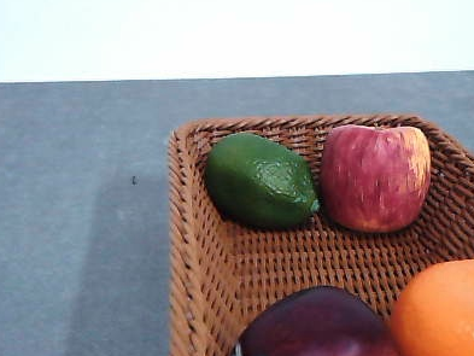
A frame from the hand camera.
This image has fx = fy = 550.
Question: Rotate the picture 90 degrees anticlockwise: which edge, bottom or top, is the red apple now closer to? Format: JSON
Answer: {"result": "top"}

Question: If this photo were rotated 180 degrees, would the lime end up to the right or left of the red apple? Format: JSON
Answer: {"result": "right"}

